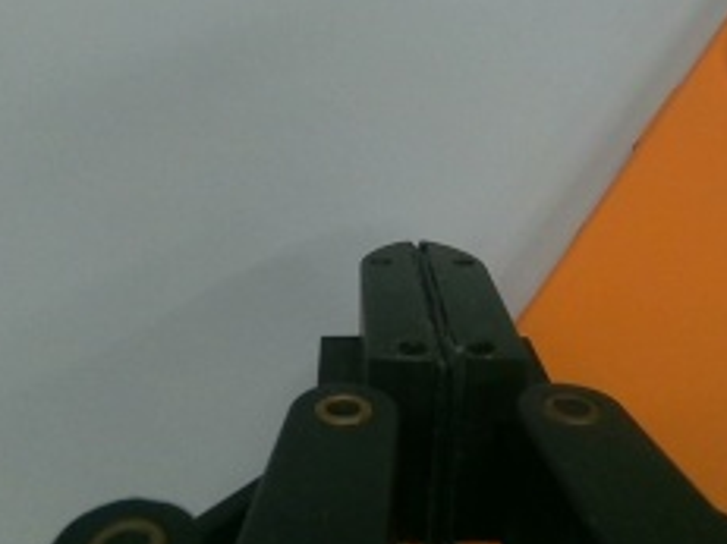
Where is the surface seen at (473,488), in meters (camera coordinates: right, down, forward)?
(0.013, 0.025, 0.079)

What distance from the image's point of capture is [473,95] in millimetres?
144

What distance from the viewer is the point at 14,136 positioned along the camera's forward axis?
13.5 centimetres

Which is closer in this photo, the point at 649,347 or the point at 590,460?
the point at 590,460

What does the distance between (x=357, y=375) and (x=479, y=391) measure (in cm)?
1.7

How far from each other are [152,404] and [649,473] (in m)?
0.081

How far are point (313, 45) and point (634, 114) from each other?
7.0 cm

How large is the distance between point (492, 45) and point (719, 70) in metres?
0.046

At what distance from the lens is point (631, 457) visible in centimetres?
6.4

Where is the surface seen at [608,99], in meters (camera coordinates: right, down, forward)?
(0.052, -0.037, 0.145)

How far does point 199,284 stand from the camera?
124mm

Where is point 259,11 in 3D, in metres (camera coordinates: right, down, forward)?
(-0.023, -0.059, 0.152)

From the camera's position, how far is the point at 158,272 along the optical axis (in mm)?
125

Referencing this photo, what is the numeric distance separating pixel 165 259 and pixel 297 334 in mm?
29

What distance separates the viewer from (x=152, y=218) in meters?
0.129

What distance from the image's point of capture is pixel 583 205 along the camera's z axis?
13.4 centimetres

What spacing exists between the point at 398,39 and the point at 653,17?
5.9 cm

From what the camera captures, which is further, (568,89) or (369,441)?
(568,89)

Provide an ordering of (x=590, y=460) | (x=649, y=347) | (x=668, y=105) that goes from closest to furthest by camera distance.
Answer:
1. (x=590, y=460)
2. (x=649, y=347)
3. (x=668, y=105)

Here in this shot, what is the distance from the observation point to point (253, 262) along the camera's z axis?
126 millimetres

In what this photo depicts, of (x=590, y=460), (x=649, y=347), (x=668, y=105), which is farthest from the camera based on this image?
(x=668, y=105)

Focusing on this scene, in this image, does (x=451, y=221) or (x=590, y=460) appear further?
(x=451, y=221)

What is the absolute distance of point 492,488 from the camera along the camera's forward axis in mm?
79
